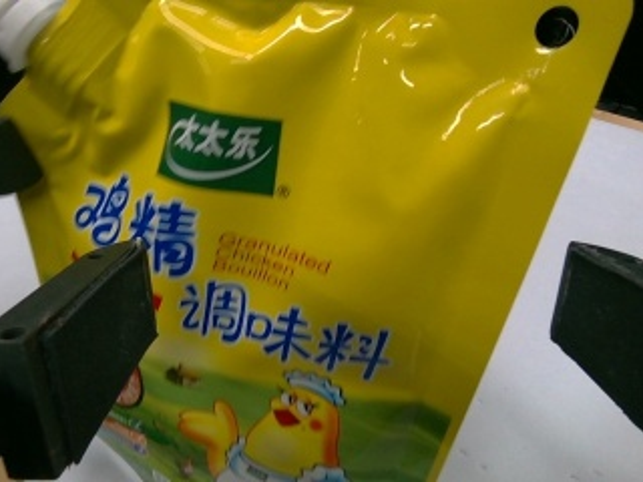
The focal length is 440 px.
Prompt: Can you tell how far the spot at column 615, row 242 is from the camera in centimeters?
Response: 28.7

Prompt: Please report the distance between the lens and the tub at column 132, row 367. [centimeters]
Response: not in view

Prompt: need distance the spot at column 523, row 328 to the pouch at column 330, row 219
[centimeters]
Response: 18.3

